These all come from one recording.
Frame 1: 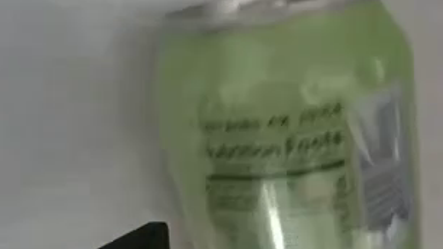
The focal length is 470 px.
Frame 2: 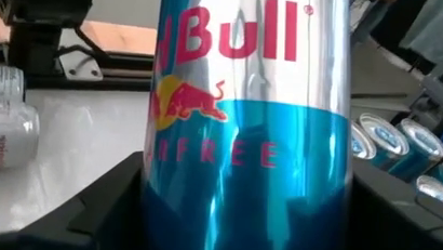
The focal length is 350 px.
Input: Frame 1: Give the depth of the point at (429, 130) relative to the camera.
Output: 19.0 centimeters
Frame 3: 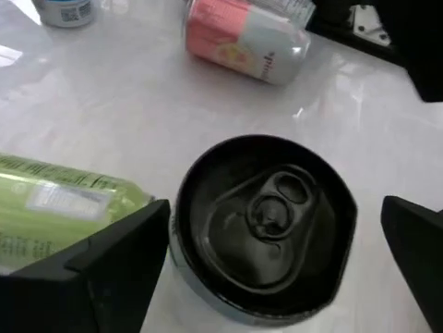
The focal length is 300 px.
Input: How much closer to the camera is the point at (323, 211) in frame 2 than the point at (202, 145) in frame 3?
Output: 20.8 centimeters
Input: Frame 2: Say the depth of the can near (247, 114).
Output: 7.3 centimeters
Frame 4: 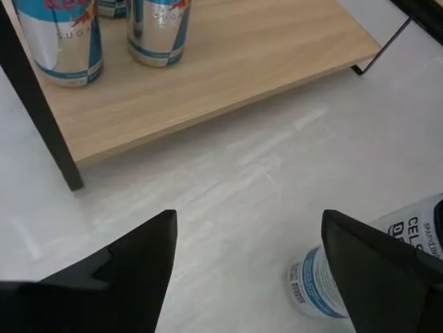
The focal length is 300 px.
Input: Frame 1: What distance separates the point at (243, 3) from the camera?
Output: 14.5 centimeters
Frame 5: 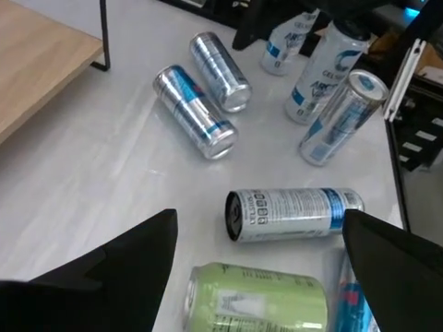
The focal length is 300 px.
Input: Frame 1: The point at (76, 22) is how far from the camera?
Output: 13.2 centimeters
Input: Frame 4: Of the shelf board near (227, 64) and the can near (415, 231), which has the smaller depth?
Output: the can
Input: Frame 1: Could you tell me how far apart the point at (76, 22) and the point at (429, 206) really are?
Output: 16.3 centimeters
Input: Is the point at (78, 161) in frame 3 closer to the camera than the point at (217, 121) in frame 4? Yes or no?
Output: yes
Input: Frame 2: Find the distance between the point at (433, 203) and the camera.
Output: 7.9 centimeters
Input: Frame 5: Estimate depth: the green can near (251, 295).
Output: 24.6 centimeters
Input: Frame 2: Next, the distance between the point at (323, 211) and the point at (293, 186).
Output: 0.9 centimeters
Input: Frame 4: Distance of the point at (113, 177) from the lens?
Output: 26.7 centimeters
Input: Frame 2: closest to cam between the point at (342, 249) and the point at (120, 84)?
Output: the point at (342, 249)
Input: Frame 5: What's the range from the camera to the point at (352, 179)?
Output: 45.1 centimeters
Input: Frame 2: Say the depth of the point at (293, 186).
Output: 7.3 centimeters
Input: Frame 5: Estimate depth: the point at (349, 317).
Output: 29.1 centimeters
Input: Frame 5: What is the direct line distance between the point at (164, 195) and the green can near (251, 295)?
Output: 16.2 centimeters
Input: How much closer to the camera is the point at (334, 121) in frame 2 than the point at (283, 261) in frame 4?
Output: 19.1 centimeters
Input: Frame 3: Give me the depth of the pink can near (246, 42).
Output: 28.3 centimeters
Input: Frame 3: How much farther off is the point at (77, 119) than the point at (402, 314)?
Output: 4.6 centimeters
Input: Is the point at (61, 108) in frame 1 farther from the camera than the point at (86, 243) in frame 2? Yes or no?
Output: yes
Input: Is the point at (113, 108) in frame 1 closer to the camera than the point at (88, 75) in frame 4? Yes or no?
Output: yes
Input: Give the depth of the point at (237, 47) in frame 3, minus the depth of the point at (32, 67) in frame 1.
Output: 15.6 centimeters
